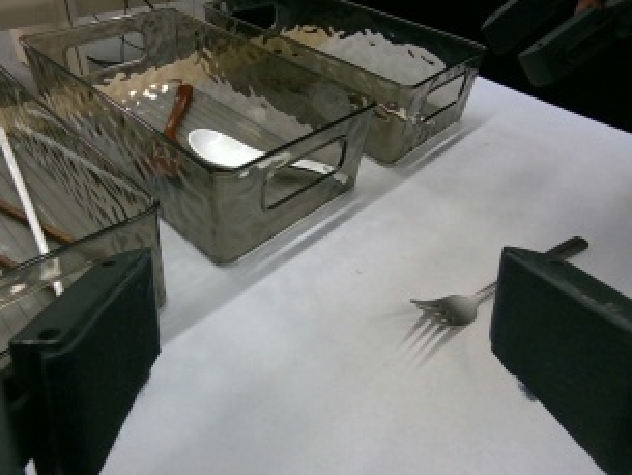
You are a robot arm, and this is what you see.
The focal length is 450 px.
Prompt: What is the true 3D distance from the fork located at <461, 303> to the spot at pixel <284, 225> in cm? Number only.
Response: 13.2

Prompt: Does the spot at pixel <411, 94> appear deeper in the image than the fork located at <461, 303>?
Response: yes

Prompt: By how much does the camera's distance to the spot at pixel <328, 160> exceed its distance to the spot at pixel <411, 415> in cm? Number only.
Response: 13.2

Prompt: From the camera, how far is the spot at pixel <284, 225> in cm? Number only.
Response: 32.7

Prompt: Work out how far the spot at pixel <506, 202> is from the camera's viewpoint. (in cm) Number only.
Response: 39.7

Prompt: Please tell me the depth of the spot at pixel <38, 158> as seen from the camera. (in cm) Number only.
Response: 34.2

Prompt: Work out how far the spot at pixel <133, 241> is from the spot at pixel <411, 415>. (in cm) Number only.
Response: 17.0

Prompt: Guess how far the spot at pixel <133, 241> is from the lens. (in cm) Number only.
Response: 21.9

